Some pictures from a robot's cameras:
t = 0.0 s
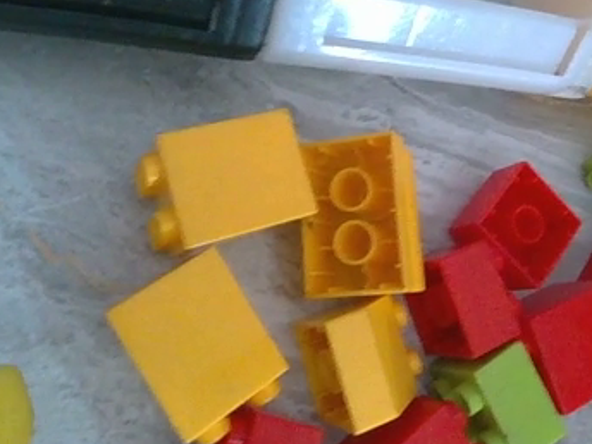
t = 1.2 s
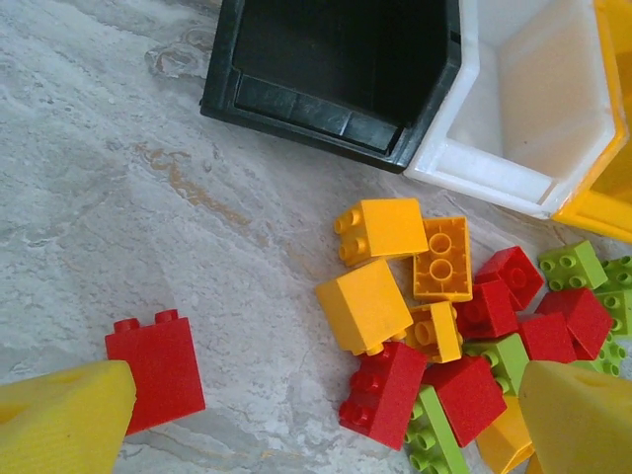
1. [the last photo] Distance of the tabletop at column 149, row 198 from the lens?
The camera is separated from the tabletop at column 149, row 198 by 19.9 centimetres.
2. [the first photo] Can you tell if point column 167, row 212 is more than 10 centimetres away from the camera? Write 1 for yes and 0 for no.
1
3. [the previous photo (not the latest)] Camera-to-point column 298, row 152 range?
The depth at point column 298, row 152 is 19.3 centimetres.
